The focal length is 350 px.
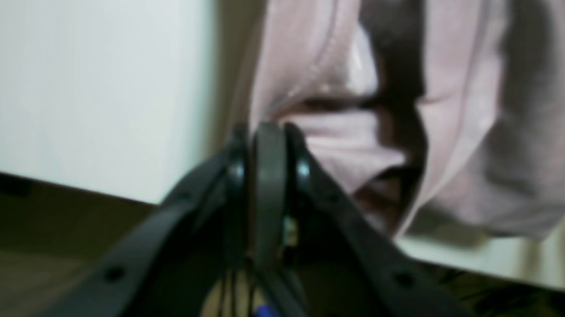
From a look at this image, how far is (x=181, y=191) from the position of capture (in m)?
0.086

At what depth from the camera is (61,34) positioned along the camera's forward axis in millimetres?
125

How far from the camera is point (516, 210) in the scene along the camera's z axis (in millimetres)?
196

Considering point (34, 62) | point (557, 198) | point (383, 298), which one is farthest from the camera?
point (557, 198)

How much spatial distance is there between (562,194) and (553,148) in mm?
30

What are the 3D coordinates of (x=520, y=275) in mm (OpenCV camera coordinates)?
(186, 92, 282)

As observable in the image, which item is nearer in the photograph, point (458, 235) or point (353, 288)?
point (353, 288)

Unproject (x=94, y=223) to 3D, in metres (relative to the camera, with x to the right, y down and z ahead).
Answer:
(-0.442, 0.153, 0.782)

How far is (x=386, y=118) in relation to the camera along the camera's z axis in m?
0.164

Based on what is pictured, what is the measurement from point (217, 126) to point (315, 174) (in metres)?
0.074

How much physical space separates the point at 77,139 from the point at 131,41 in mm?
45

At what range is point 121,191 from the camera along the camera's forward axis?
0.488ft

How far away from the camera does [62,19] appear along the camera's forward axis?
124 mm

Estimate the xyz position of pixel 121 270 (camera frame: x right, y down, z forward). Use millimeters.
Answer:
(-30, 21, 62)

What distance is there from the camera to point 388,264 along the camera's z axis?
66mm

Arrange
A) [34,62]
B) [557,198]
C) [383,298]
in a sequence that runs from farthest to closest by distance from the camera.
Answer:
[557,198], [34,62], [383,298]

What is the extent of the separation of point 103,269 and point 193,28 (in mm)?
108

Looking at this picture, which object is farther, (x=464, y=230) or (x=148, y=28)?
(x=464, y=230)

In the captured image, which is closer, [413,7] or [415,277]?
[415,277]

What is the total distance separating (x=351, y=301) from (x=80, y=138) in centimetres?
12.3

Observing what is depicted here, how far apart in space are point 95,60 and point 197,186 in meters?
0.081

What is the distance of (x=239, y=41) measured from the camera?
149 mm

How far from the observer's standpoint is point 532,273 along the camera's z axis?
0.288 metres
